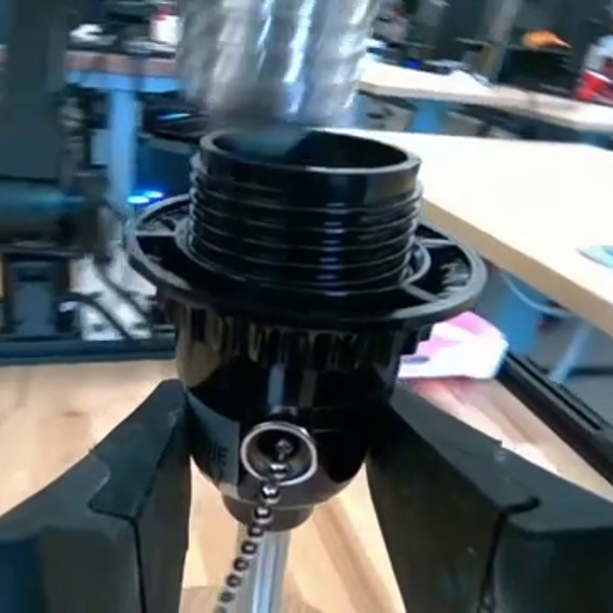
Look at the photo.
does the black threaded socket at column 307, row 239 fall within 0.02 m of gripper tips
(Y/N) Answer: N
